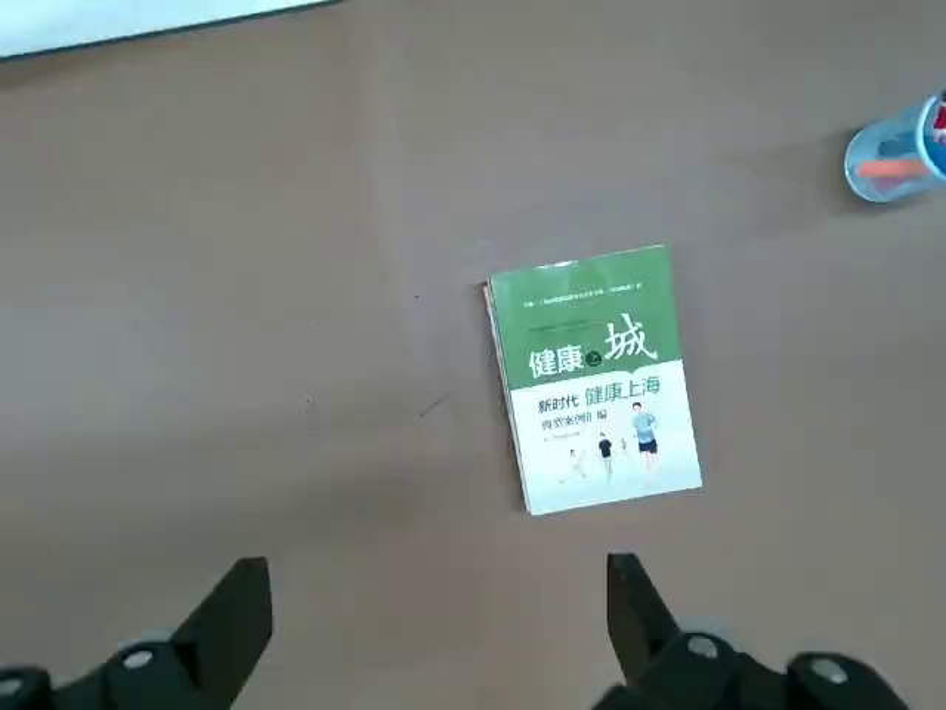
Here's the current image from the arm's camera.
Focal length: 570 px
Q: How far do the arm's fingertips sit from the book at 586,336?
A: I estimate 16.6 in.
